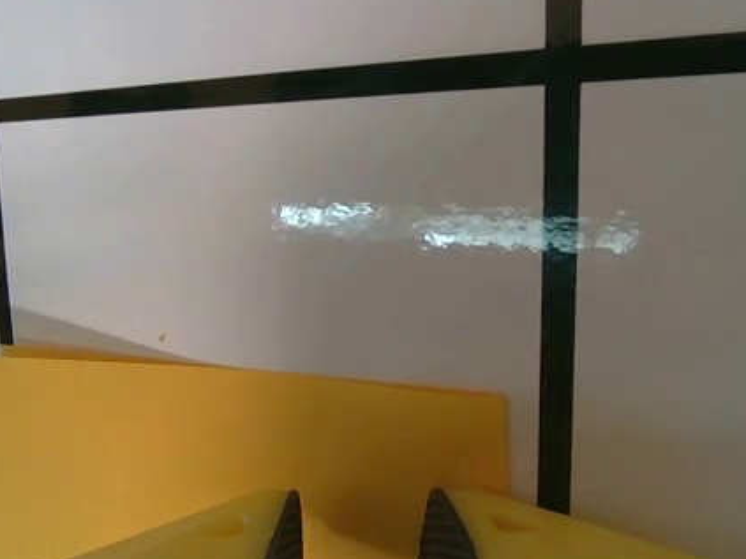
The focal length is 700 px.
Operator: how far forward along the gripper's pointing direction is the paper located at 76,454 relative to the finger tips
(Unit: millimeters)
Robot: 26 mm
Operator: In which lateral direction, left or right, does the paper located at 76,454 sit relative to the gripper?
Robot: left
